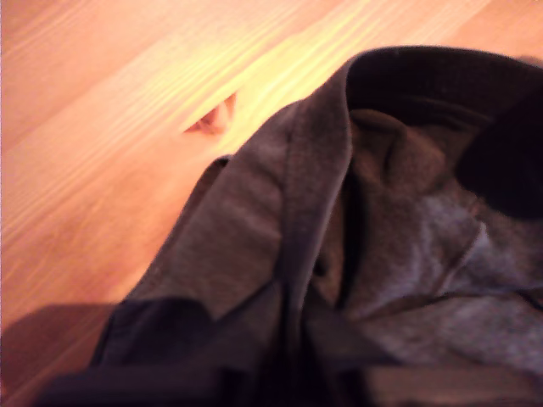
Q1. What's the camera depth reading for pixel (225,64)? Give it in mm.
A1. About 195 mm.

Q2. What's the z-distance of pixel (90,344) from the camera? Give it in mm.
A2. 169 mm.

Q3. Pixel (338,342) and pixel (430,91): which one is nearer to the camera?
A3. Pixel (338,342), it seems.

